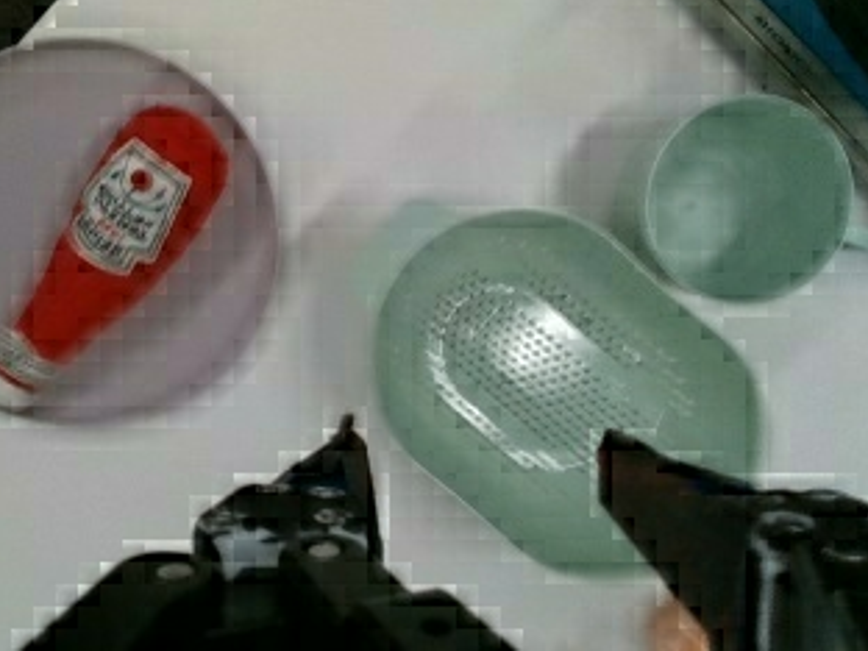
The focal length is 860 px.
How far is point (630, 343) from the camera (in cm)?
54.0
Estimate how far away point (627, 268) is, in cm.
52.3
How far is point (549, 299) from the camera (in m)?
0.542
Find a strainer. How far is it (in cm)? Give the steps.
Pixel: (566, 382)
Edges: (459, 500), (655, 284)
Span in the image = √((655 - 459)² + (500 - 284)²) = 292 px
Actual span ≈ 18.1 cm
Depth = focal length · actual span / span in the image = 860 · 18.1 / 292 = 53.3 cm
